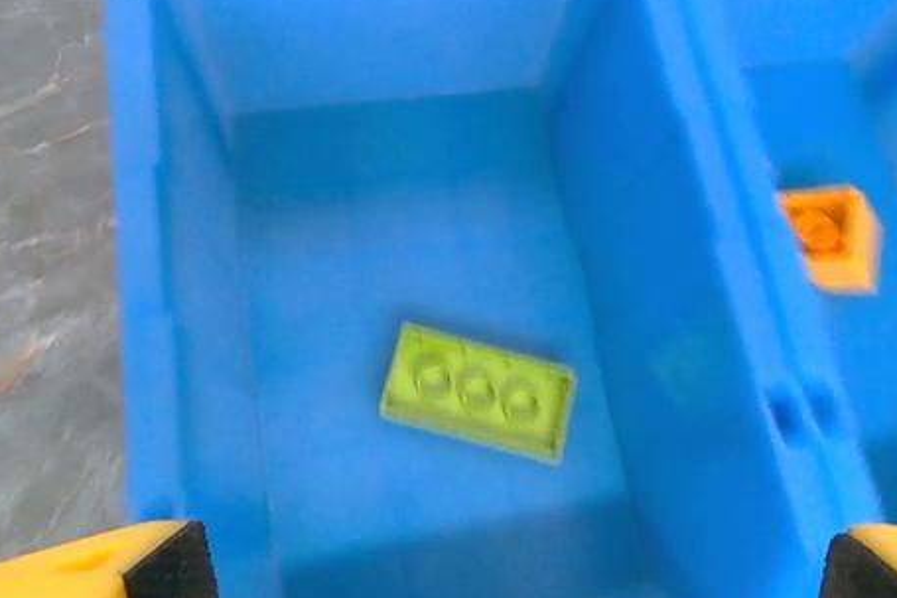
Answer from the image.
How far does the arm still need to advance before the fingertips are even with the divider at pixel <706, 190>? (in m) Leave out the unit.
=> 0.121
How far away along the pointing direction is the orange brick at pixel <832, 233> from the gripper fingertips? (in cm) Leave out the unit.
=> 21.5
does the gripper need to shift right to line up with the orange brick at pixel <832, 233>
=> Yes
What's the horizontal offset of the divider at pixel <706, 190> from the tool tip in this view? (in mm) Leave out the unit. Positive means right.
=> +48
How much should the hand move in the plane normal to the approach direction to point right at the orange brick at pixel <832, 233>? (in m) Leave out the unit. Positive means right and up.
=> +0.124, -0.048
